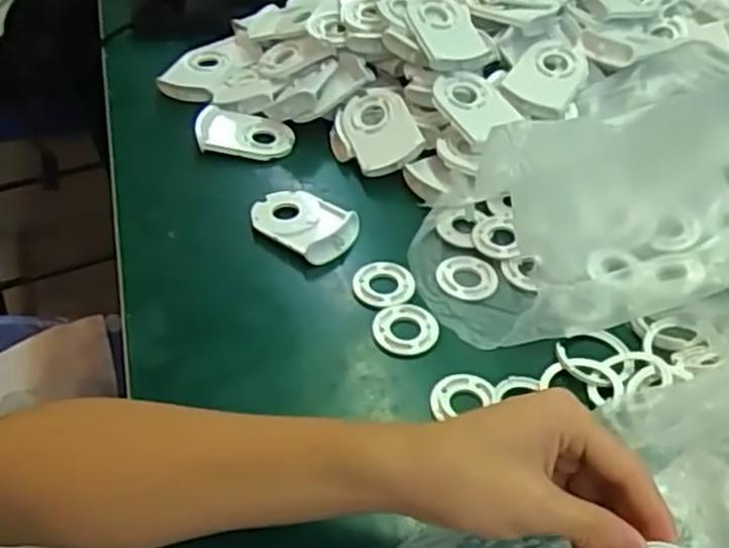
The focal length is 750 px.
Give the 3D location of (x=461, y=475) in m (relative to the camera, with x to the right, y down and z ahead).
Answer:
(0.044, 0.091, 0.337)

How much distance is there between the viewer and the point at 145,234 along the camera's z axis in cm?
58.5

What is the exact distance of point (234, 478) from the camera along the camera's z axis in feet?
1.186

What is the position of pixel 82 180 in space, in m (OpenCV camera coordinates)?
(-0.683, -0.226, 1.815)

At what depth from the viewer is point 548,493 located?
331 mm

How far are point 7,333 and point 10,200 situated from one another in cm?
67.3

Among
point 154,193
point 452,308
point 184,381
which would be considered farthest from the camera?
point 154,193

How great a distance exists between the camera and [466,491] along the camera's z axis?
0.335m

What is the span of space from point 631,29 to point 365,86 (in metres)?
0.278

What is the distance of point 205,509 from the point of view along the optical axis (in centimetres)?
36.5

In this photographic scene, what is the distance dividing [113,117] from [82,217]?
1186 mm

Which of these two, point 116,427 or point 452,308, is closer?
point 116,427

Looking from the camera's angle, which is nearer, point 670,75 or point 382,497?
point 382,497

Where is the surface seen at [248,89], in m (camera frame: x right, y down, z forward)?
(-0.109, -0.174, 0.707)

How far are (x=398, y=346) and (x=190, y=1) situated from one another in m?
0.525

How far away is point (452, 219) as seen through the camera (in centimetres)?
59.8

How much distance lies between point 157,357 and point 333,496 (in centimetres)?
19.4

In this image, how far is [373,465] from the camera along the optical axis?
346mm

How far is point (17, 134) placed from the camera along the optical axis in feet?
6.057

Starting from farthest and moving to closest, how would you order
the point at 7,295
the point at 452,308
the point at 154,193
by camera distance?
1. the point at 7,295
2. the point at 154,193
3. the point at 452,308

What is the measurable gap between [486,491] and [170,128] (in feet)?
1.646

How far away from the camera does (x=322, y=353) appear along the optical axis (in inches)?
19.71

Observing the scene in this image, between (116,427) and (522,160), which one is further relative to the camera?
(522,160)
